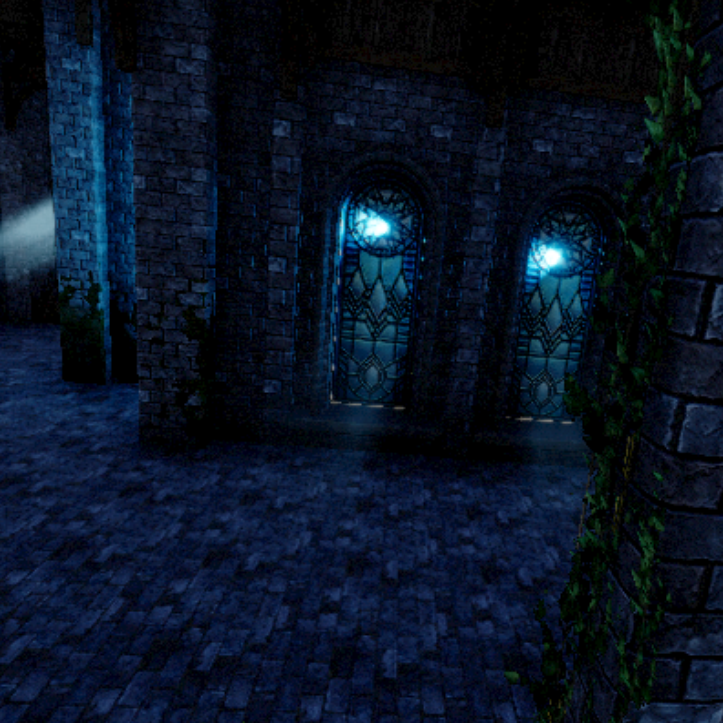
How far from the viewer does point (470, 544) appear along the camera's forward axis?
6922 millimetres

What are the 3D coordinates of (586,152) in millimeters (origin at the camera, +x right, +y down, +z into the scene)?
(3503, -3203, 8800)

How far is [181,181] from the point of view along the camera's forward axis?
29.0 feet

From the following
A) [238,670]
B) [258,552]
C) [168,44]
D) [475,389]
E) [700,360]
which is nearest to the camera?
[700,360]

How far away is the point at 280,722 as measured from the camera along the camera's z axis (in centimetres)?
425

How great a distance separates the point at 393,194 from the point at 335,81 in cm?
176

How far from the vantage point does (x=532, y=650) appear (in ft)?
16.5

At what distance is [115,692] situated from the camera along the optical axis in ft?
14.9

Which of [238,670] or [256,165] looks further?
[256,165]

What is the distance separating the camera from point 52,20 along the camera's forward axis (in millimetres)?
11658

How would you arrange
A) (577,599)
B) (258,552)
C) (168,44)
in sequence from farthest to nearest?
(168,44) → (258,552) → (577,599)

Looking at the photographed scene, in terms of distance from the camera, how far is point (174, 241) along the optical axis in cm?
902

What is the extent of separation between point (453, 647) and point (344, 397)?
5.61 meters

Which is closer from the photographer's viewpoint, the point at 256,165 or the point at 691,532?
the point at 691,532

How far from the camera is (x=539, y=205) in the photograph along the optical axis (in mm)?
8733

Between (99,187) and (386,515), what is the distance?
343 inches

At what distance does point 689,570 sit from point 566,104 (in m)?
8.43

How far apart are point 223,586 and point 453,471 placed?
14.5 ft

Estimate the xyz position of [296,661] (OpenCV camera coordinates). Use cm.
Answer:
(-52, 253, 488)

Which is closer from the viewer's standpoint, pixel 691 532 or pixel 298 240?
pixel 691 532

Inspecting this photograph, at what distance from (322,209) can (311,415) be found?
3.19 metres

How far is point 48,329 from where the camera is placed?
1825cm

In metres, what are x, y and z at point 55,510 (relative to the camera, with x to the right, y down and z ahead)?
(-3.53, 1.79, 7.40)
